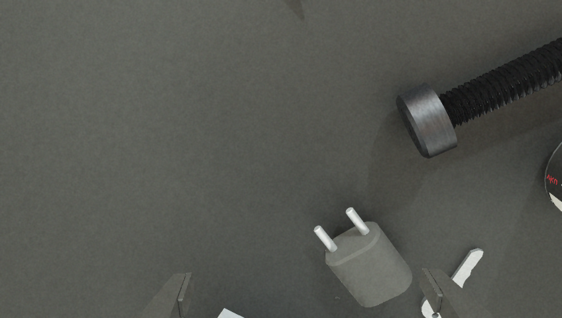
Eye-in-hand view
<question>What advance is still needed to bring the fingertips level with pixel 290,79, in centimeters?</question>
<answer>5.6</answer>
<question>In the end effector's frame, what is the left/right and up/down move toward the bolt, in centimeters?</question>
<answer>right 6.8; up 6.3</answer>
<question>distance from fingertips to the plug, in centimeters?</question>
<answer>4.8</answer>
